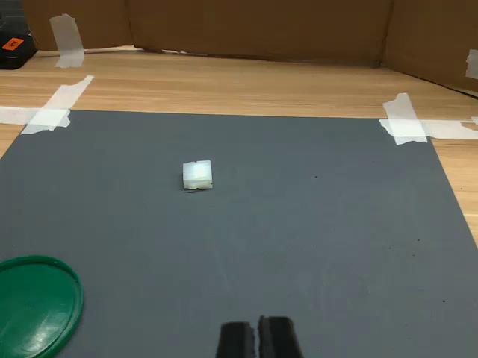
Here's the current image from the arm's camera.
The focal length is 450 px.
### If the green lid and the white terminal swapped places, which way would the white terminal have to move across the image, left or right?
Left

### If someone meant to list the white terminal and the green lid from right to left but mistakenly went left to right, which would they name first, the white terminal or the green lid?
The green lid

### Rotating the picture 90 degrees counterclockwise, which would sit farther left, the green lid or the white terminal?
The white terminal

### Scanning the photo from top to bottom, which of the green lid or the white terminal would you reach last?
The green lid

